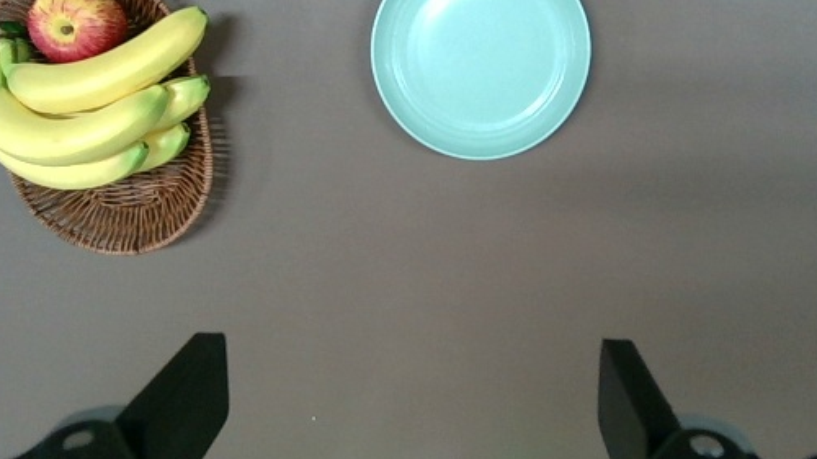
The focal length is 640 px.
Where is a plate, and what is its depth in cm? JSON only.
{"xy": [482, 49], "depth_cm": 59.4}
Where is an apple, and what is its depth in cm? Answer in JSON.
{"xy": [74, 22], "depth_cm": 53.6}
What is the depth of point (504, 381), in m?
0.67
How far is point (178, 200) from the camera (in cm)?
62.4
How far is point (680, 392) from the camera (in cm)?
66.5
